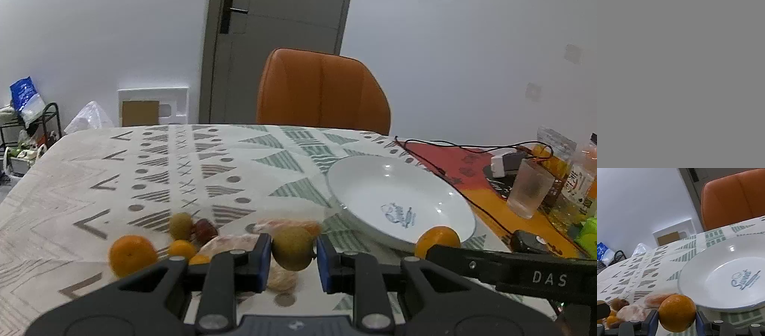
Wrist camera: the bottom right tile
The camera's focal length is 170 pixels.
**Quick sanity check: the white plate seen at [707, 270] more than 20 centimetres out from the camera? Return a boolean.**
True

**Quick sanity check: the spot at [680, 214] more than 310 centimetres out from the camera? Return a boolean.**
False

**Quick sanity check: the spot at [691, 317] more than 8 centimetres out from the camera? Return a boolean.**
True

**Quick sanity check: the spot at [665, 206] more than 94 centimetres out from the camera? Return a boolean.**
True

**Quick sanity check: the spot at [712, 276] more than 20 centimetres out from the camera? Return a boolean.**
True

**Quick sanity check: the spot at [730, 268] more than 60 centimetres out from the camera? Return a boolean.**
False

